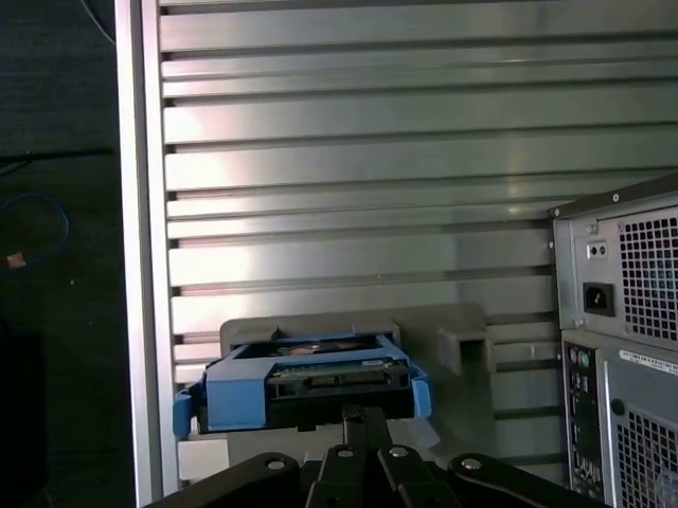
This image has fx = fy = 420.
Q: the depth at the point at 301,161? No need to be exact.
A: About 35 cm.
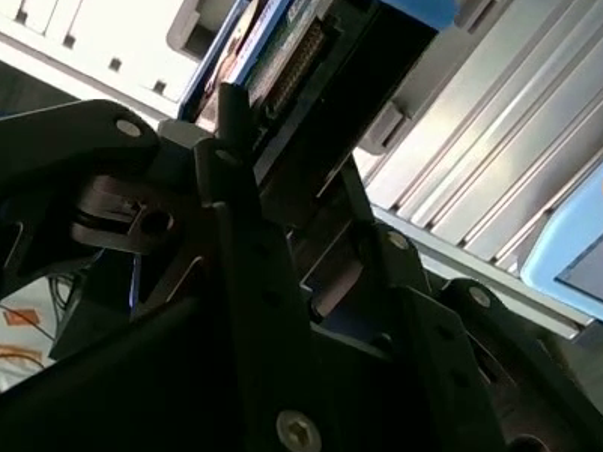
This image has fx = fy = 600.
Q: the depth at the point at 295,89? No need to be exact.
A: About 13 cm.
